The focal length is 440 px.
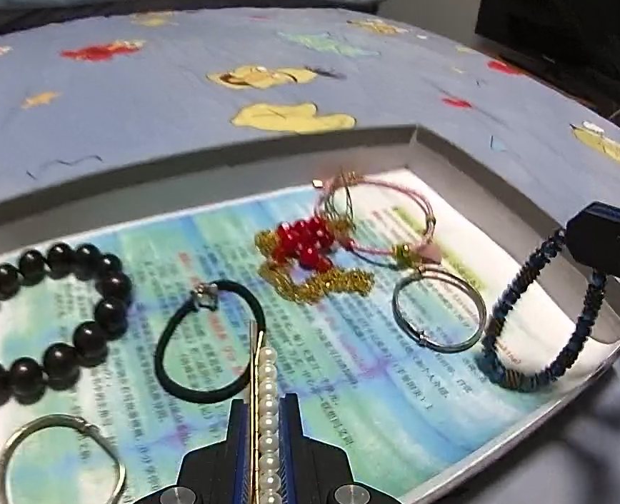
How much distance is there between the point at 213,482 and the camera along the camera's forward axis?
0.260ft

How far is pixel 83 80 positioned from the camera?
1.410 ft

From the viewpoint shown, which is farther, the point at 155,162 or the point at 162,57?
the point at 162,57

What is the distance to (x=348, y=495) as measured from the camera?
0.073m

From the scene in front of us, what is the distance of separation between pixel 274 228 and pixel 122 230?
0.263 feet

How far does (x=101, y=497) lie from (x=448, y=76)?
0.643 metres

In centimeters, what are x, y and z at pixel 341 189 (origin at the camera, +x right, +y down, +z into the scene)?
(1.9, -3.8, 26.9)

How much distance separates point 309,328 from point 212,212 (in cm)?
9.4

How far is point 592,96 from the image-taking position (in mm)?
1166

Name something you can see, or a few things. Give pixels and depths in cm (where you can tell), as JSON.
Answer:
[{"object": "beaded bracelet", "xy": [38, 319]}, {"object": "bed", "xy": [153, 69], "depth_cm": 46.7}, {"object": "blue bracelet", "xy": [542, 326]}, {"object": "hair tie", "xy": [206, 340]}, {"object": "ring", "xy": [61, 472]}, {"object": "tray", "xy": [362, 368], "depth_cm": 16.8}]

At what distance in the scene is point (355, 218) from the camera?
248 mm

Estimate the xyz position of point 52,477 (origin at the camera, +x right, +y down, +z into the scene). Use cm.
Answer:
(-8.3, 7.2, 11.2)

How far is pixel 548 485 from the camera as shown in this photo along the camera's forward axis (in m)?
0.129

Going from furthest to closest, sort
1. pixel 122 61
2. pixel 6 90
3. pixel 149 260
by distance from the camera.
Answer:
pixel 122 61 → pixel 6 90 → pixel 149 260

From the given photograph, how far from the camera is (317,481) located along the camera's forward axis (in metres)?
0.081

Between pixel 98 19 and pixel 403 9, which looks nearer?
pixel 98 19

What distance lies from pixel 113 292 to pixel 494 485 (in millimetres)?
169

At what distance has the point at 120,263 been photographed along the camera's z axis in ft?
0.611
